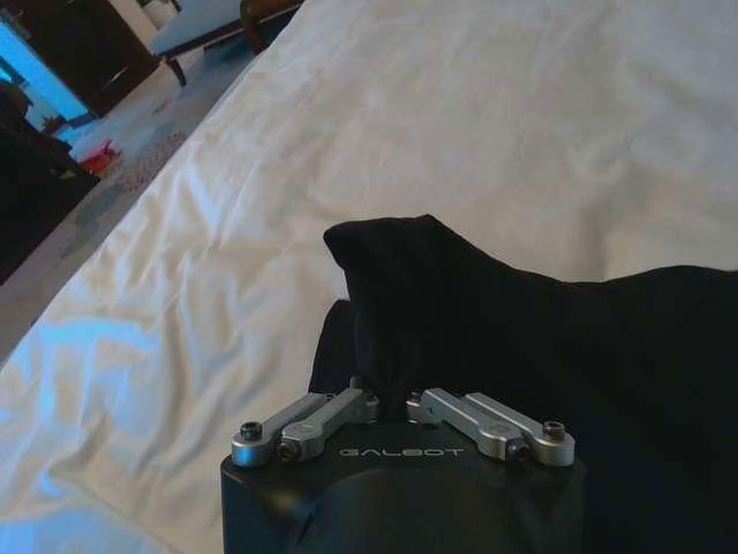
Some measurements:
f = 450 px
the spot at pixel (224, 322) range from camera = 41 centimeters
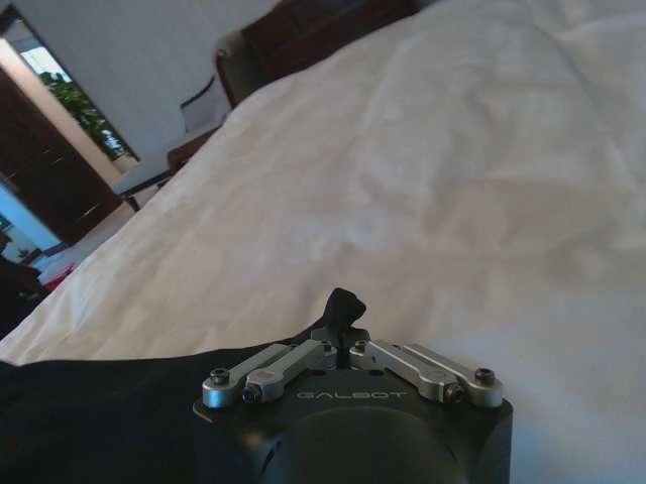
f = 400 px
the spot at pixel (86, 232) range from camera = 453 centimeters
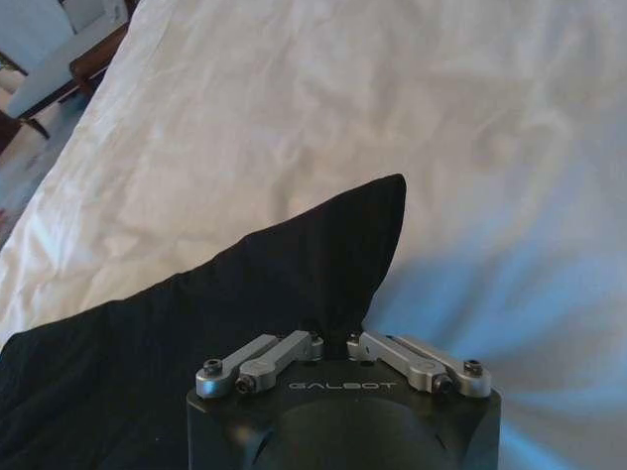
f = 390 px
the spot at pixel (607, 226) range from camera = 23 centimeters
